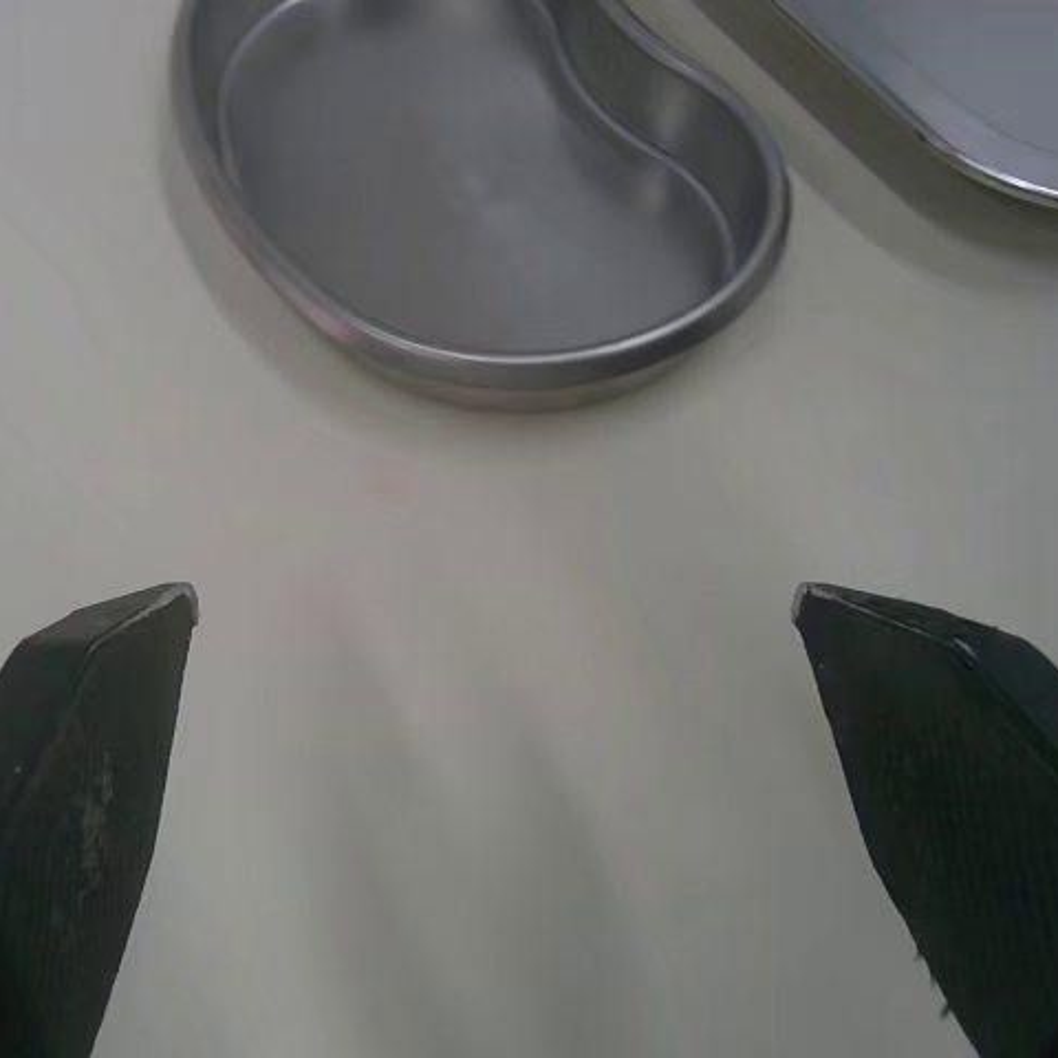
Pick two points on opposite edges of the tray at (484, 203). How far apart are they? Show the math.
Physical size ≈ 12.2 cm
Endpoints: (212, 203), (787, 203)
Apparent size = 787 − 212 = 575 px
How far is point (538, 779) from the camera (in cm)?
15.2
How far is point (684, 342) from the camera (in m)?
0.166
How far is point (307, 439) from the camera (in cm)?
18.4
